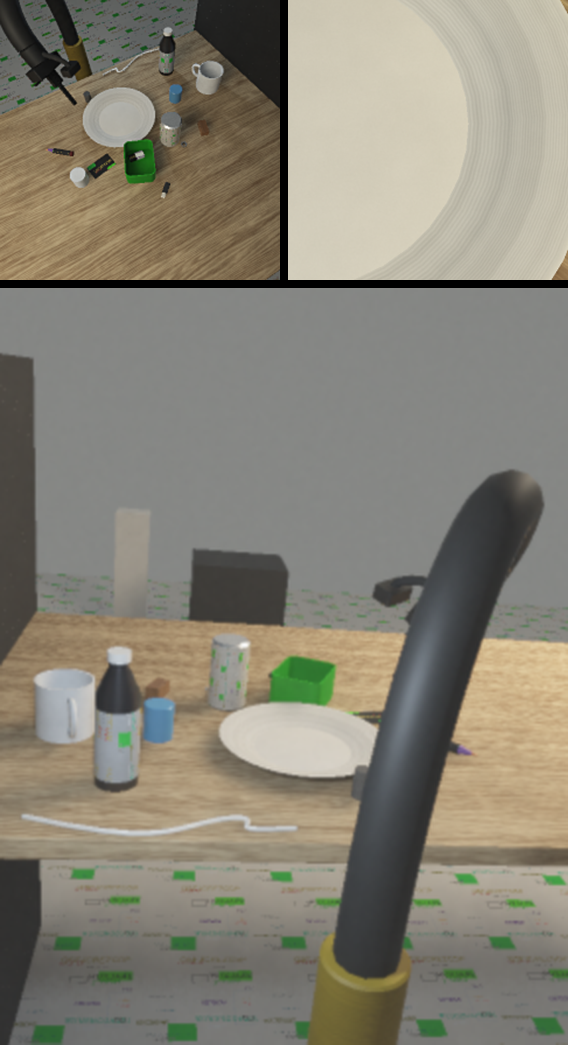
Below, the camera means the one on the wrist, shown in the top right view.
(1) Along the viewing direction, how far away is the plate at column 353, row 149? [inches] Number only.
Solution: 10.5
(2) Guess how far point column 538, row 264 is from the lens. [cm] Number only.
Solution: 23.2
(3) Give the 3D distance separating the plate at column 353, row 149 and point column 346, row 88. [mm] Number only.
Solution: 30
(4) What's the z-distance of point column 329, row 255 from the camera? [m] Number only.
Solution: 0.252
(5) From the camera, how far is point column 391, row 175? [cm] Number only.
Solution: 26.2
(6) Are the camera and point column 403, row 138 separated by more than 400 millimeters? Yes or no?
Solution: No.
